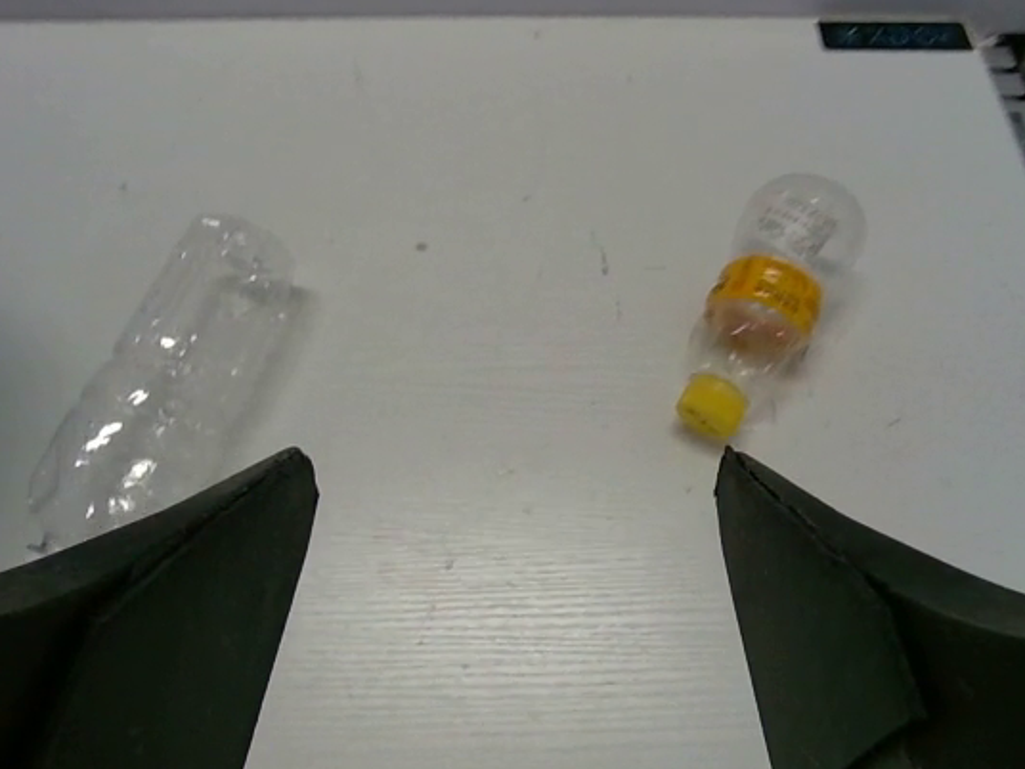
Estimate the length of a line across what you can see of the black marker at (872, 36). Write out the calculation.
Actual span ≈ 10.8 cm
Edges: (821, 36), (966, 36)
Apparent span = 966 - 821 = 145 px
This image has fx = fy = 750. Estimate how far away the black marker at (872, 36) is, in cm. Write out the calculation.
Depth = focal length × actual span / apparent span = 750 × 10.8 / 145 = 55.9 cm
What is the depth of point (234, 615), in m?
0.113
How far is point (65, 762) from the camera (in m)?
0.074
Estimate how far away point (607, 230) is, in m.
0.464
